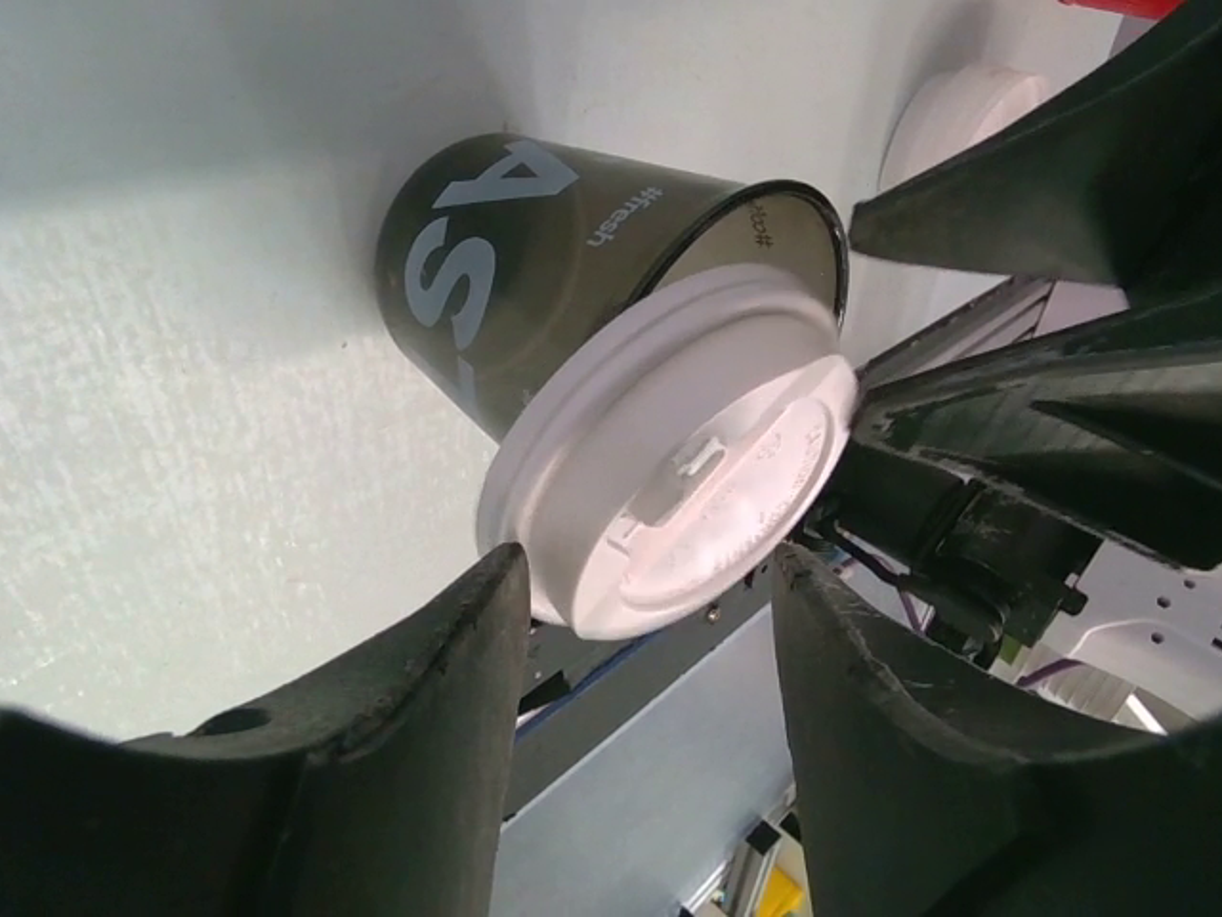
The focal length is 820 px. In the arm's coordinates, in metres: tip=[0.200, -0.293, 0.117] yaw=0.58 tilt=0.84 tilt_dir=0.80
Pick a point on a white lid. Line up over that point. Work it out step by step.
White lid: at (673, 447)
Spot straight below the gripper: (649, 559)
Gap right in the picture: about 0.002 m
Gap up in the picture: about 0.027 m
Picture right, in the arm's axes = (cos(yaw), sin(yaw)) = (cos(0.58), sin(0.58)) = (0.836, 0.548)
Picture up, in the arm's axes = (-sin(yaw), cos(yaw)) = (-0.548, 0.836)
Move = gap right * picture right + gap up * picture up = 0.002 * (0.836, 0.548) + 0.027 * (-0.548, 0.836) = (-0.013, 0.024) m
Goal = tip + move = (0.200, -0.293) + (-0.013, 0.024) = (0.187, -0.269) m
Length of the move = sqrt((-0.013)^2 + 0.024^2) = 0.027 m
Lined up before moving (within 0.02 m)? 0.027 >= 0.02, so no
